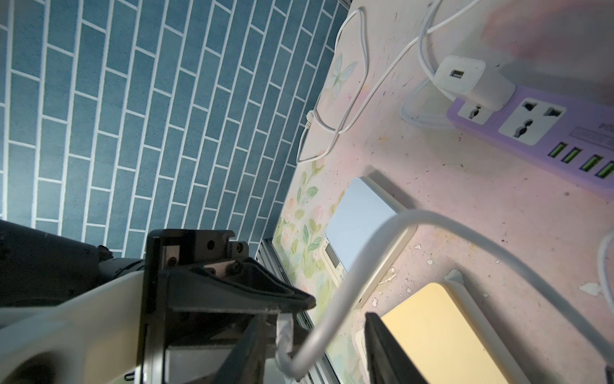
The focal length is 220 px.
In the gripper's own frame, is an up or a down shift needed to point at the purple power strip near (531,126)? up
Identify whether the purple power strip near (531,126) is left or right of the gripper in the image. right
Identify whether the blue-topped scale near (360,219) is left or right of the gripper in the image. right
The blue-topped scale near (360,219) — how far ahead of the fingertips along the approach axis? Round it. 9 in
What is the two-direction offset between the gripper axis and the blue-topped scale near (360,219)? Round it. 3 in to the right, then 4 in down
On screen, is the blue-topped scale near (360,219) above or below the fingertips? above
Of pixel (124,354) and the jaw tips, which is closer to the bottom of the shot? pixel (124,354)
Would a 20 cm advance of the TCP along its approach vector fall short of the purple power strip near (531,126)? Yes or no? no
